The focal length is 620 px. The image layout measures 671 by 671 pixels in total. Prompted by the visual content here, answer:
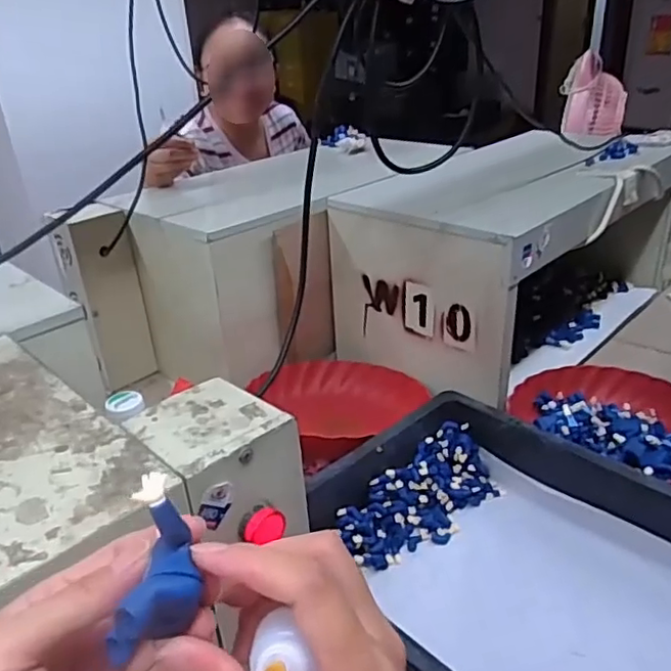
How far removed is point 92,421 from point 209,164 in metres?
1.053

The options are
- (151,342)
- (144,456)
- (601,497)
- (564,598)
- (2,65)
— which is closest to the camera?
(144,456)

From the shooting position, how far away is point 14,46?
169.2cm

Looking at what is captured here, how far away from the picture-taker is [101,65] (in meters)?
1.768

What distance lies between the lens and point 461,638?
56.2cm

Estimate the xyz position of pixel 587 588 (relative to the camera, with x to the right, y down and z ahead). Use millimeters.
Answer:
(235, 236, 574)

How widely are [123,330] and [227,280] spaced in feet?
0.806

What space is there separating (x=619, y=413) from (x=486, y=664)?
0.398m

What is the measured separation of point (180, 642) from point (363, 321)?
738mm

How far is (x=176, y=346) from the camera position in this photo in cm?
96.1

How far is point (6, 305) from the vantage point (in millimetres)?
609

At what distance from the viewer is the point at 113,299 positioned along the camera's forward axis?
3.069 ft

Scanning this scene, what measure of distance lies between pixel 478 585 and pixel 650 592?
0.152 meters

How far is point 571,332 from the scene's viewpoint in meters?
1.000

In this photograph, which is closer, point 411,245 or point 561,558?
point 561,558

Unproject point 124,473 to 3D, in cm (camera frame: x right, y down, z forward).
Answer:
(-12.2, 7.9, 35.4)

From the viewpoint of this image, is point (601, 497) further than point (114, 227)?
No

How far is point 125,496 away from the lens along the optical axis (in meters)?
0.338

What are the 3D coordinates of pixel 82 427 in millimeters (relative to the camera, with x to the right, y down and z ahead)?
(-164, 59, 397)

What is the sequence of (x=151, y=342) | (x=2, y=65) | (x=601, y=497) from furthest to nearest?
(x=2, y=65) → (x=151, y=342) → (x=601, y=497)

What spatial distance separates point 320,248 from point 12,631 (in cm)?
75.8

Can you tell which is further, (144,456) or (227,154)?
(227,154)

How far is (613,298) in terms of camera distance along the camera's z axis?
111.3 centimetres
